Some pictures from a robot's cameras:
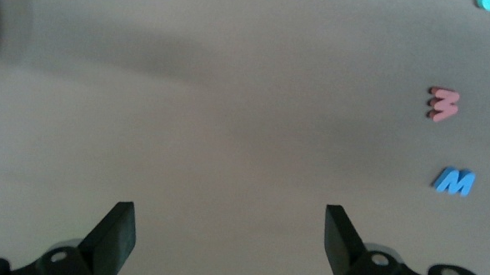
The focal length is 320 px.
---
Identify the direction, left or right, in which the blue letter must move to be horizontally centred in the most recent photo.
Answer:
Left.
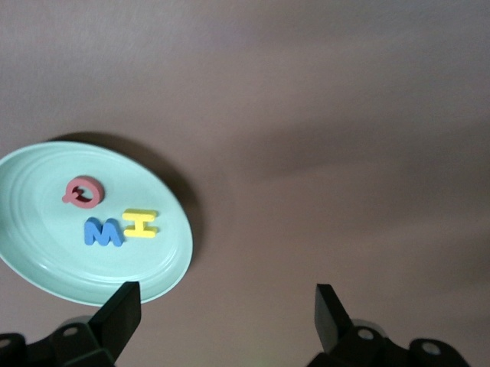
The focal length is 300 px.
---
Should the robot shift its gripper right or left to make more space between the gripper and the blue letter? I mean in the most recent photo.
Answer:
Right.
